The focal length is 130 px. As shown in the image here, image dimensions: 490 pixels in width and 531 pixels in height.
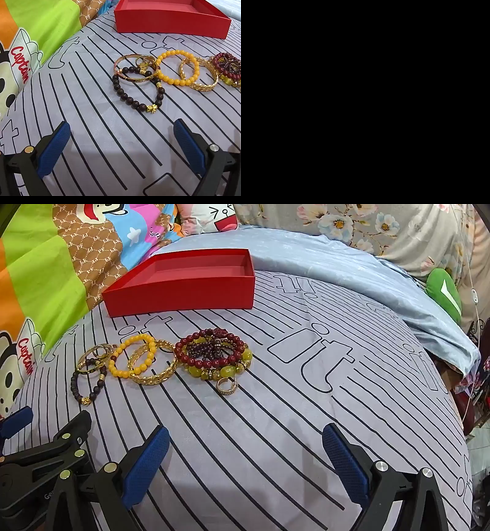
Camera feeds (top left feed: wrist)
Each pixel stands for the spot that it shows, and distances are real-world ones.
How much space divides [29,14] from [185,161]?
1.128 ft

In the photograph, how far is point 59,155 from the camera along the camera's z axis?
0.09 metres

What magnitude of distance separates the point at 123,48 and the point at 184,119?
5.66 inches

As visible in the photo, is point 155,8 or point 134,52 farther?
point 155,8

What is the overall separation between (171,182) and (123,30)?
25.2cm

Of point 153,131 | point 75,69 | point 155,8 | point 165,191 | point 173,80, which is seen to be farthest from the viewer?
point 155,8

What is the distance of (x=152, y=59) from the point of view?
177 mm

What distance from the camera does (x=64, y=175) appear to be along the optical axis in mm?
106

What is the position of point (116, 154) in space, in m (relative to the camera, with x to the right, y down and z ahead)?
(-0.004, 0.054, 0.117)

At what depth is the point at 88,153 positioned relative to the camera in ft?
0.39

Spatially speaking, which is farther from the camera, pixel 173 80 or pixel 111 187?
pixel 173 80

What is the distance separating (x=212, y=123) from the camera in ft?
0.39

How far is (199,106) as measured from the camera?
0.13 meters

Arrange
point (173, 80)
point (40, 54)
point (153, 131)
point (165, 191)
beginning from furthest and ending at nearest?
point (40, 54)
point (173, 80)
point (153, 131)
point (165, 191)

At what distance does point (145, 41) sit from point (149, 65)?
63mm

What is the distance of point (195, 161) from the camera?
71 millimetres

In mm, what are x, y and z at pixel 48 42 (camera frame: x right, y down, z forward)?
(-148, -110, 227)

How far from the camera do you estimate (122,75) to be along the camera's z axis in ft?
0.54

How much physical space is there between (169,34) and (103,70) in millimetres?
149

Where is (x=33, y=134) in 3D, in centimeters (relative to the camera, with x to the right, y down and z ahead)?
(-10.4, 4.7, 13.2)

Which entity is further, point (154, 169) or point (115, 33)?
point (115, 33)

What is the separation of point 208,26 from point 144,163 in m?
0.26

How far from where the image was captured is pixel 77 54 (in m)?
0.21
